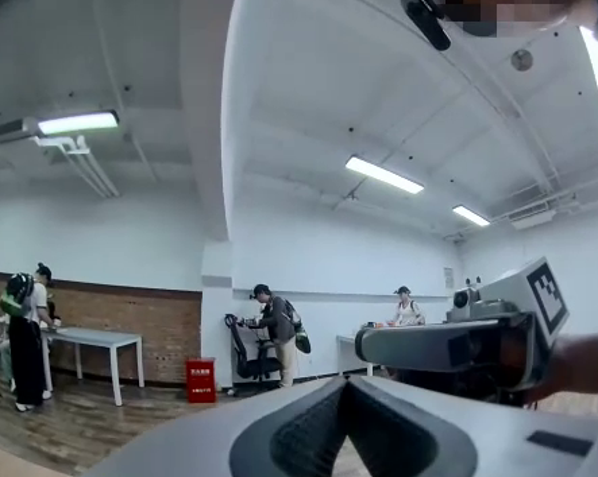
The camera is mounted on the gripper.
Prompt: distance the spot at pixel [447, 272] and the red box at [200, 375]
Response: around 18.1 ft

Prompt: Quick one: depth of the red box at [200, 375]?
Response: around 6.9 ft

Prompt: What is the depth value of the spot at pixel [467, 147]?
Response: around 7.8 ft

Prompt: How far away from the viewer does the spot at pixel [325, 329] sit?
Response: around 10.3 ft

